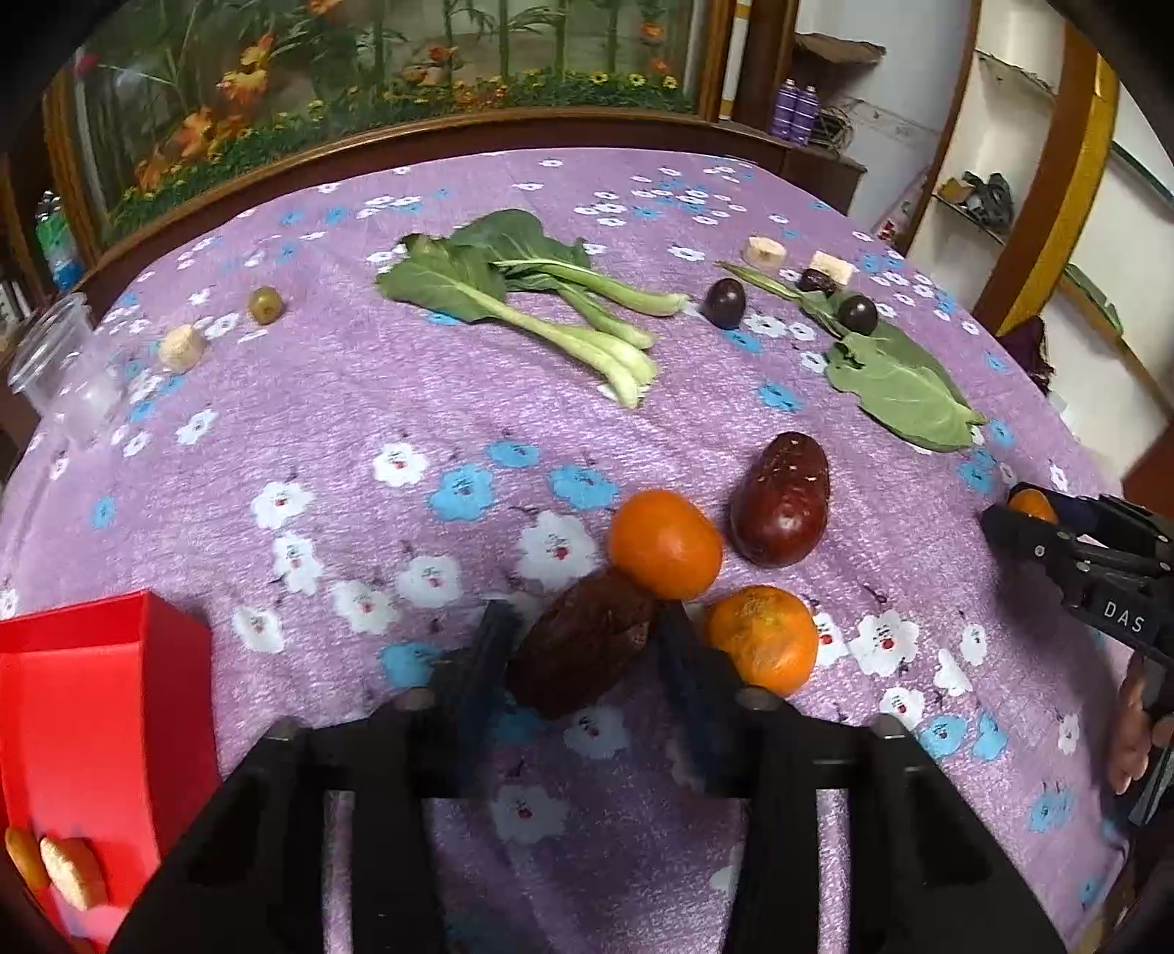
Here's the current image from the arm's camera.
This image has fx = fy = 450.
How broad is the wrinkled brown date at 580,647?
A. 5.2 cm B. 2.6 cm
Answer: B
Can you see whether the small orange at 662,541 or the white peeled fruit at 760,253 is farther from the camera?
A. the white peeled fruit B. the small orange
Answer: A
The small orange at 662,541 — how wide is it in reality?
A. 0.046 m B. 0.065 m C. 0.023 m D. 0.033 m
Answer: D
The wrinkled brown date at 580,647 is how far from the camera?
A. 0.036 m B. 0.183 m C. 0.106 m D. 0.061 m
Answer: C
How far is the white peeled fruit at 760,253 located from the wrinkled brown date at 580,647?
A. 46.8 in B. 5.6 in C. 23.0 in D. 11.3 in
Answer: D
